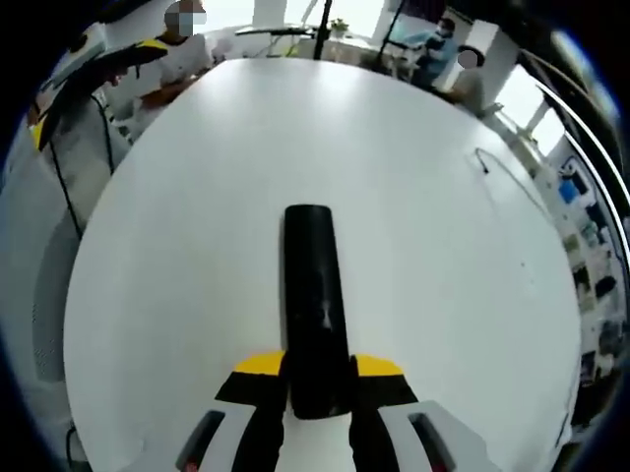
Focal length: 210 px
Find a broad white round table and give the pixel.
(197, 216)

